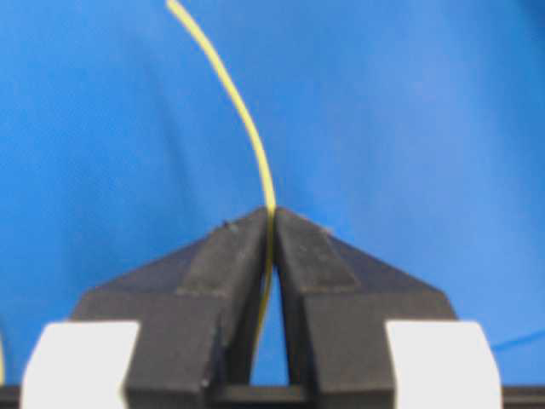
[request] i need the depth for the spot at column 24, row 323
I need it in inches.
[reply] As far as I can tell, the spot at column 24, row 323 is 6.9 inches from the camera.
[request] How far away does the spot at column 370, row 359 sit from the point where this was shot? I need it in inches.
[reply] From the lens, the spot at column 370, row 359 is about 2.6 inches away.
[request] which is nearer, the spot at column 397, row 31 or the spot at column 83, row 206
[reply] Checking the spot at column 397, row 31 against the spot at column 83, row 206, the one with less depth is the spot at column 83, row 206.
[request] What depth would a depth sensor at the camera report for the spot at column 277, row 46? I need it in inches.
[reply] The z-distance from the camera to the spot at column 277, row 46 is 8.1 inches.
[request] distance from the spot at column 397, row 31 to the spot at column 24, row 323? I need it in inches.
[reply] A straight line from the spot at column 397, row 31 to the spot at column 24, row 323 would be 6.9 inches long.
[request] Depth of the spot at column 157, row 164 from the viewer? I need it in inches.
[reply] In this image, the depth of the spot at column 157, row 164 is roughly 7.5 inches.
